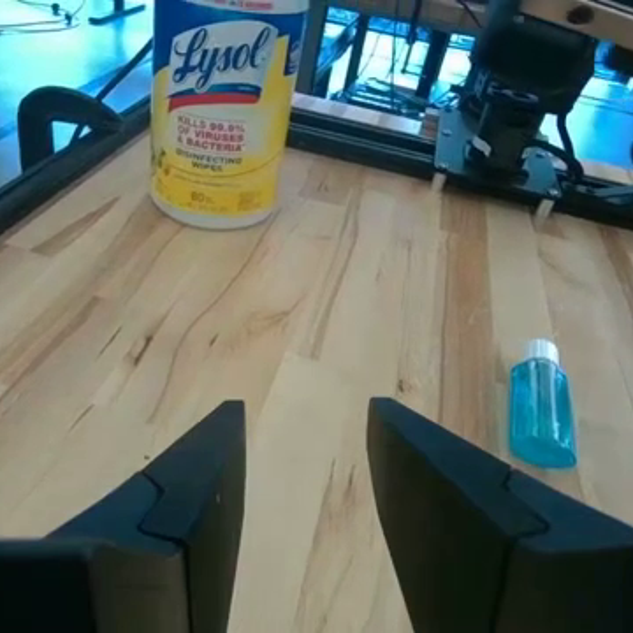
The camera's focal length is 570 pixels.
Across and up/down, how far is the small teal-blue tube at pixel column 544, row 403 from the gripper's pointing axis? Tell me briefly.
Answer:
The gripper should go 150 mm right and 98 mm down.
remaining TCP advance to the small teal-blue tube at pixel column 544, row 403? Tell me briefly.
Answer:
Approximately 190 mm.
